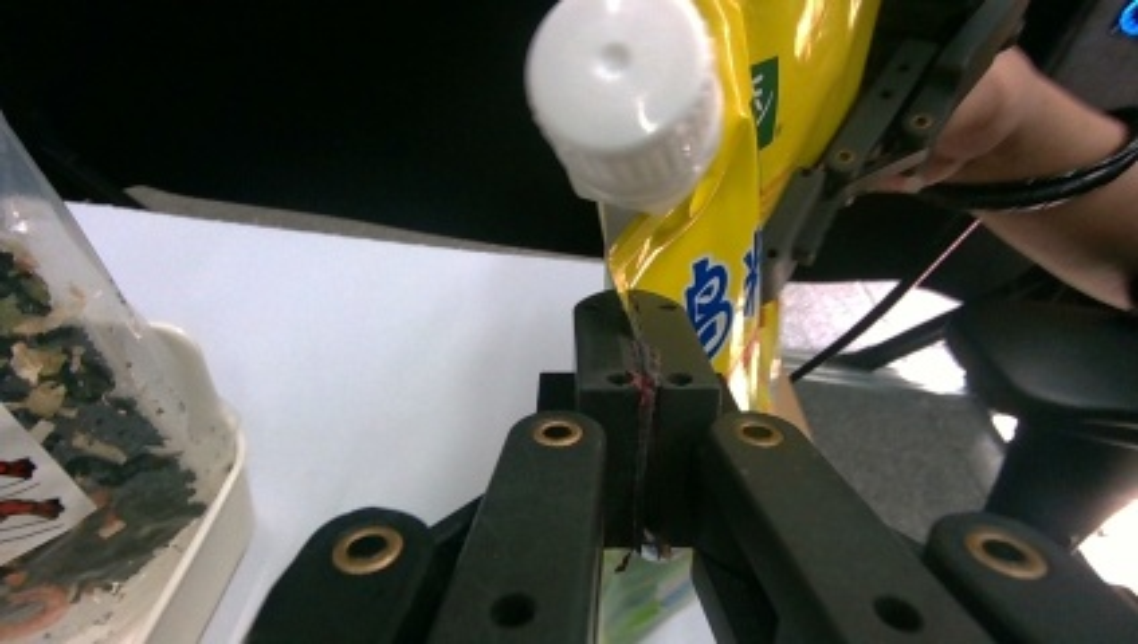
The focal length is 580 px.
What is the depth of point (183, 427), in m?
0.188
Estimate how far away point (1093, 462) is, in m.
0.296
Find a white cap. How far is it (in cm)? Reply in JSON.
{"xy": [621, 81], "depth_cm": 8.9}
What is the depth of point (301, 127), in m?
0.821
